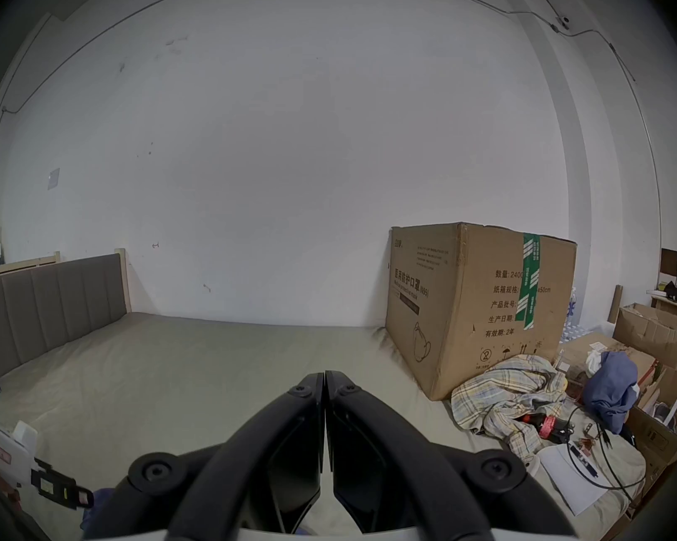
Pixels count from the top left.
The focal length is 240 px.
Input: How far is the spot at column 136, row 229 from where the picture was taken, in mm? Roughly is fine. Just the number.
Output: 1021
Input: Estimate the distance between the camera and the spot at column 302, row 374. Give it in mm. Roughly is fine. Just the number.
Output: 706
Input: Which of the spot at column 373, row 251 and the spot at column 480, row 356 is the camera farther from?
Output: spot at column 373, row 251
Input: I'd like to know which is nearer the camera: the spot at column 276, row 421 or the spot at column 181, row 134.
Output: spot at column 276, row 421
